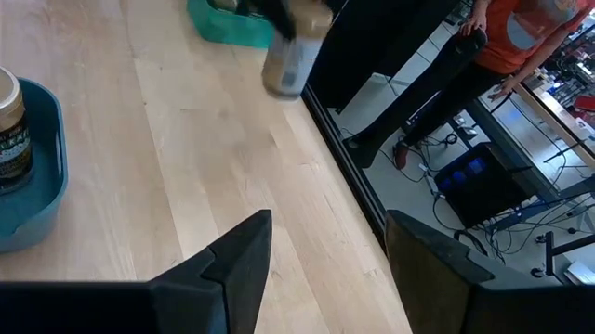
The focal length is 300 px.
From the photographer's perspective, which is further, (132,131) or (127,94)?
(127,94)

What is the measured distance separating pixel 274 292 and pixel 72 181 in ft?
0.83

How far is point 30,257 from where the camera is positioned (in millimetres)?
263

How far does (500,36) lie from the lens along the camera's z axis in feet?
4.97

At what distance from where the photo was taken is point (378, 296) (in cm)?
42.8

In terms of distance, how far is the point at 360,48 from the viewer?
5.774 feet

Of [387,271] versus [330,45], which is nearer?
[387,271]

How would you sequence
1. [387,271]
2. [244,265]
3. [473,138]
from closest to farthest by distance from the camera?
[244,265] < [387,271] < [473,138]

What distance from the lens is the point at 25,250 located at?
0.27 metres

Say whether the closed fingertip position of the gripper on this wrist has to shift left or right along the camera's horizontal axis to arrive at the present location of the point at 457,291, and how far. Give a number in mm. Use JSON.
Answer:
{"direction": "right", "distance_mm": 23}

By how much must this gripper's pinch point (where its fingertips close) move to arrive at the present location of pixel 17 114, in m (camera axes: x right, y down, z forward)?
(-0.225, -0.060, 0.118)

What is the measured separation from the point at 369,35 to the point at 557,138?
5.051 feet

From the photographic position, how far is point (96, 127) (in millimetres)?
363

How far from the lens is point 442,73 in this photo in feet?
4.68

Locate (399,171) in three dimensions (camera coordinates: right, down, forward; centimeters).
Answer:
(74.0, 1.6, 223.0)

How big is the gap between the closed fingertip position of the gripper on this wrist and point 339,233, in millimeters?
364

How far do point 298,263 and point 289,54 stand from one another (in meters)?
0.26

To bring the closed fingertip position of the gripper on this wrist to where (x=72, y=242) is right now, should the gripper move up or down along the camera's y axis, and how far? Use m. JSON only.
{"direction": "down", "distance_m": 0.052}

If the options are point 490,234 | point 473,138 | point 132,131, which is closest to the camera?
point 132,131

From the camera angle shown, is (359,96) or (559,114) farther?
(359,96)

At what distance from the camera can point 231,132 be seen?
0.47 metres

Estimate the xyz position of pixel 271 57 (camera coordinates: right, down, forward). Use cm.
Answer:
(-3.5, -13.8, 36.9)

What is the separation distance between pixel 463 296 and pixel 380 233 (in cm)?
44.2

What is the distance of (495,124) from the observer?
217.1 cm

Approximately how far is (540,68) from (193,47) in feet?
8.84

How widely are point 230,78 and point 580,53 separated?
9.839 feet

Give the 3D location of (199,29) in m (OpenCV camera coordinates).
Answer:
(-0.189, -0.265, 0.568)
